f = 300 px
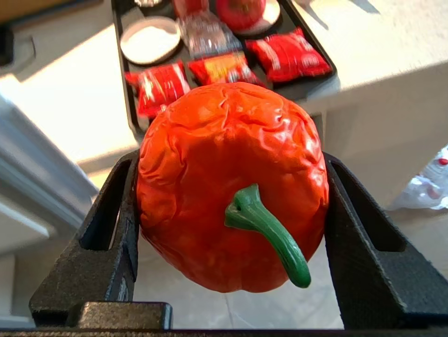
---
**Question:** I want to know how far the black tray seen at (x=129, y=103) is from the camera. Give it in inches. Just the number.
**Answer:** 18.5

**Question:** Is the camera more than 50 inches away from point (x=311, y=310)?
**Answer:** No

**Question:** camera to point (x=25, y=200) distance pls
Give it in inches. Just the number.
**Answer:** 12.2

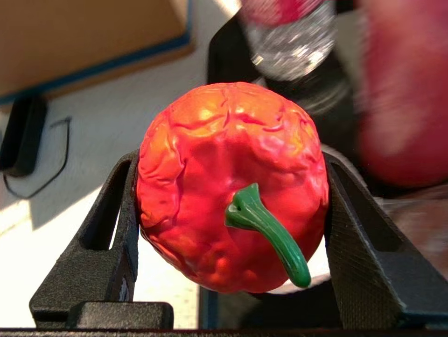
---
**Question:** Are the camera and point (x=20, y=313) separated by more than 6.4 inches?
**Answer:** Yes

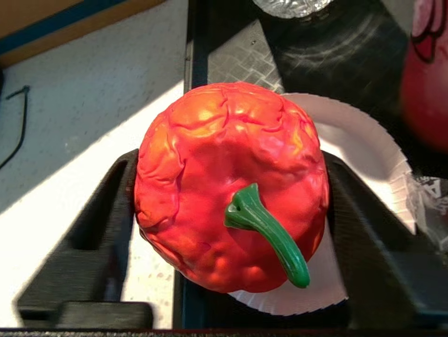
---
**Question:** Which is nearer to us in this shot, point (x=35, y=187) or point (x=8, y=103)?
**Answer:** point (x=35, y=187)

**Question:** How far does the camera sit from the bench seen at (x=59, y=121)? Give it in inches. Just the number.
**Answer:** 10.0

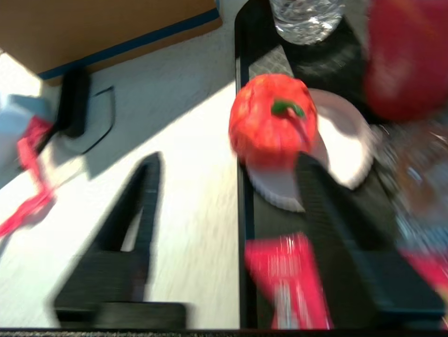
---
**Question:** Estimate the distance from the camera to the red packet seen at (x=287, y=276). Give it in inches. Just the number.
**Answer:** 9.0

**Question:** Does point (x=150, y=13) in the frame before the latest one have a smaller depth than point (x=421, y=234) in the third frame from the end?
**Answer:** No

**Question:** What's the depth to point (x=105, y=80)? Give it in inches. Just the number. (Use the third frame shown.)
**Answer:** 10.0

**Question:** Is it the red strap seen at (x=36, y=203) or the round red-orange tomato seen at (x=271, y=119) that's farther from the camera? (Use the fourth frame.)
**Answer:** red strap

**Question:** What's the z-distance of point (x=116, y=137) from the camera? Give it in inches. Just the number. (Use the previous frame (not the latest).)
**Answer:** 9.1

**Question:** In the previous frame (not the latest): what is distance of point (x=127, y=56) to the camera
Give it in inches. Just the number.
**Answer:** 10.1

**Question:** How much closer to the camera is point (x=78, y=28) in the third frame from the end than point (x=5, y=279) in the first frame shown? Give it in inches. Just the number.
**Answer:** 30.8

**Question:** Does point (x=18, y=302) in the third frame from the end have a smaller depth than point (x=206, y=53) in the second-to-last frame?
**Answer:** No

